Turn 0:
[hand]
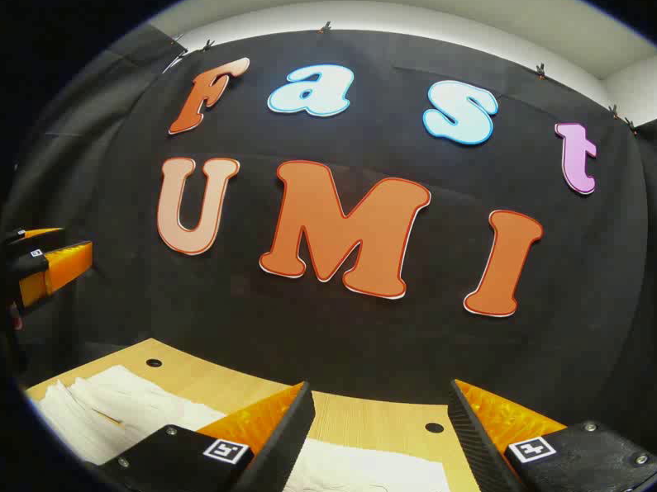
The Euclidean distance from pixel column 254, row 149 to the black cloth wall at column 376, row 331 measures 59.9 cm.
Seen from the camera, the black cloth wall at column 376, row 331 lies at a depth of 61.2 cm.
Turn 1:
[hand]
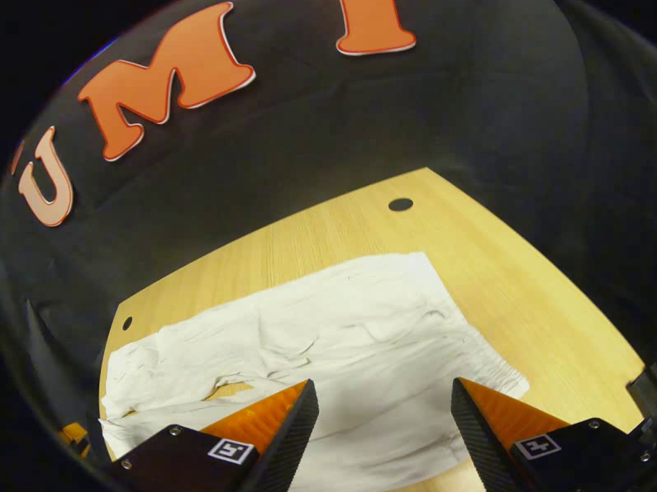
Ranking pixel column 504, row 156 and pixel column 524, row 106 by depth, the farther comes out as pixel column 504, row 156.
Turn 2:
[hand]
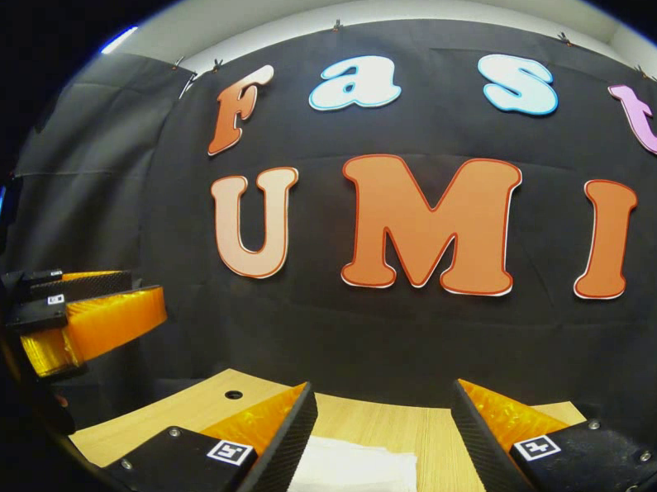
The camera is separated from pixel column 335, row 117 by 56.9 cm.
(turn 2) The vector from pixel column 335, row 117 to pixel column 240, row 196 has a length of 33.9 cm.
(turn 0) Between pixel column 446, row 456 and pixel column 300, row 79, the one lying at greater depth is pixel column 300, row 79.
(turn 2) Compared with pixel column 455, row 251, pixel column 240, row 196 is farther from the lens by 21.6 cm.
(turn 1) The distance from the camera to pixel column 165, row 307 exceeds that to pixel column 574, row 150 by 21.9 cm.
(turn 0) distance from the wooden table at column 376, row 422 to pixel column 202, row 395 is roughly 46.4 cm
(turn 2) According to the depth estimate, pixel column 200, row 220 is 77.1 cm from the camera.
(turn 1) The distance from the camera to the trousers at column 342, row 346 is 32.4 cm.
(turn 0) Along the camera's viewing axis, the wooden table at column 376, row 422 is 53.1 cm out.
